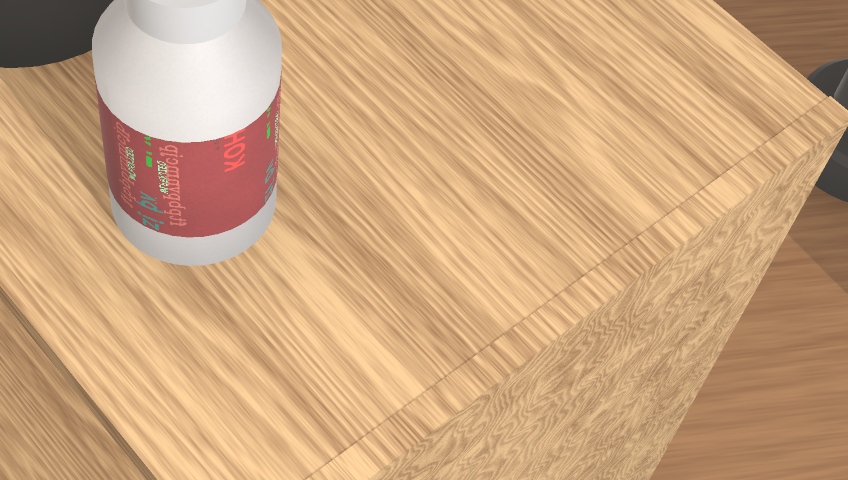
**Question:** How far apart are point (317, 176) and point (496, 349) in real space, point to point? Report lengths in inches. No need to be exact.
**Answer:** 3 inches

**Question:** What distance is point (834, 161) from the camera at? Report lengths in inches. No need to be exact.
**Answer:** 33 inches

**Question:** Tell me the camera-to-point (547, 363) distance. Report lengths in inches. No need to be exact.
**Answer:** 17 inches

